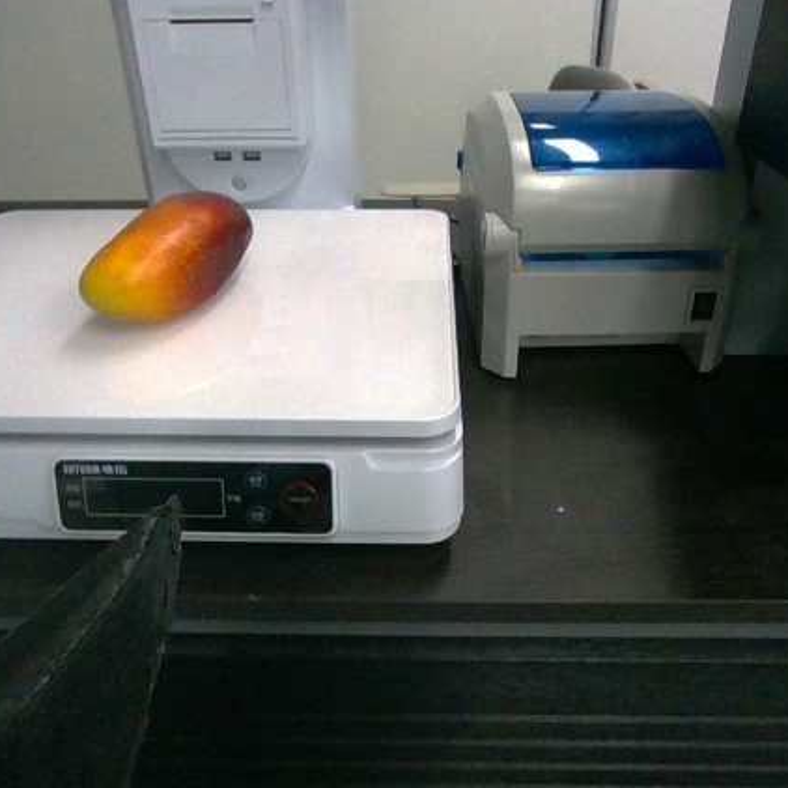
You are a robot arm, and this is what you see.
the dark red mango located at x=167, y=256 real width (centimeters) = 6.0
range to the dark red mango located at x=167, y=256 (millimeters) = 406
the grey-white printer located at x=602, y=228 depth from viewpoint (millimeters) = 490
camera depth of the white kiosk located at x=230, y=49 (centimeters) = 57.2
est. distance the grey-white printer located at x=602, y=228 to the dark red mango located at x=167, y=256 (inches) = 10.6
